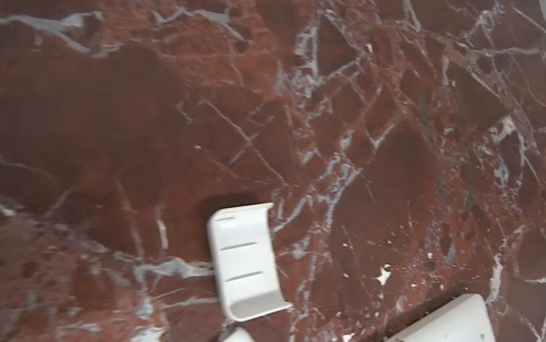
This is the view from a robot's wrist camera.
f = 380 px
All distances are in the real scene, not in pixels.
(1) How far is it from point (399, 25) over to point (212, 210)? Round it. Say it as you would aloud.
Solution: twenty-three centimetres
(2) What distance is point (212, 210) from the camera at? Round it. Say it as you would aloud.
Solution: twenty-one centimetres
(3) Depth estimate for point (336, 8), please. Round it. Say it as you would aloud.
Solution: thirty centimetres
